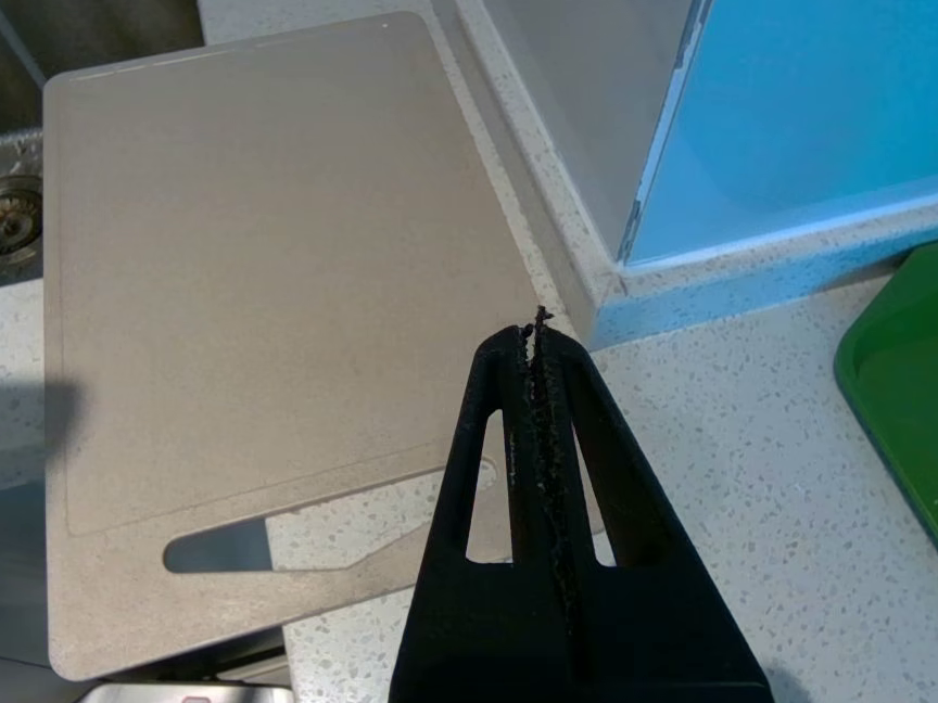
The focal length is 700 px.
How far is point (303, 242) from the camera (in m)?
0.38
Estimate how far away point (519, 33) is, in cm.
36.7
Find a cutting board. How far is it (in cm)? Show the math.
Position in the image: (289, 277)
Edges: (49, 380), (533, 292)
Size in the image = sqrt((533 - 49)^2 + (380 - 292)^2) = 492 px
Physical size ≈ 24.6 cm
Depth = focal length * physical size / size in the image = 700 * 24.6 / 492 = 35.0 cm
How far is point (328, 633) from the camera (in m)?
0.29
